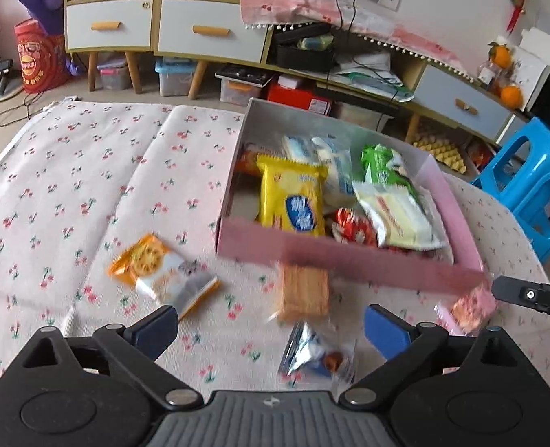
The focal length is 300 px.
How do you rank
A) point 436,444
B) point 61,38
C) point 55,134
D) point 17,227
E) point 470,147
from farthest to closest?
point 470,147 → point 61,38 → point 55,134 → point 17,227 → point 436,444

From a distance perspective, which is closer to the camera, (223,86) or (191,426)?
(191,426)

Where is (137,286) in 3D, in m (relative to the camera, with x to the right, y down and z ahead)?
(-0.096, 0.043, 0.194)

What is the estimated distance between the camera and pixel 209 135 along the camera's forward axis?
342mm

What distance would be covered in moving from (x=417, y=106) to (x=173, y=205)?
1035 millimetres

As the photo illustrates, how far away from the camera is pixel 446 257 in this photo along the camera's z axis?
0.846 feet

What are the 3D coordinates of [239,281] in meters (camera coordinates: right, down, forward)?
(-0.027, 0.044, 0.225)

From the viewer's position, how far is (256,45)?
2.841 feet

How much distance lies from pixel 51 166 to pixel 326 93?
0.924 metres

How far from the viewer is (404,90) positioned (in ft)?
3.031

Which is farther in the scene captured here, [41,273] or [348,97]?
[348,97]

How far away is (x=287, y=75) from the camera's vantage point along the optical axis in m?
0.976

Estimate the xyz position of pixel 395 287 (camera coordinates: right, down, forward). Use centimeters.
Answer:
(11.1, 5.7, 25.8)

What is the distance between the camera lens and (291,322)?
20.7cm

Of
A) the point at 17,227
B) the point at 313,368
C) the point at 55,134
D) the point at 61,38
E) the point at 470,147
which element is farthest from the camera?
the point at 470,147

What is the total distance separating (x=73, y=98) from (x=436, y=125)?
5.238 ft

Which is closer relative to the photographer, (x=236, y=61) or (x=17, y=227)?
(x=17, y=227)

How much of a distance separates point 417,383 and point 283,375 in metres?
0.142

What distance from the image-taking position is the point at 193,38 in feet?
2.757

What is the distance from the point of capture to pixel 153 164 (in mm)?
289

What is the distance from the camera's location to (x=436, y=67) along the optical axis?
2.781ft

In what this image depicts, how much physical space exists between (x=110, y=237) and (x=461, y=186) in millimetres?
487

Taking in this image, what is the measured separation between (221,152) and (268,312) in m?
0.189
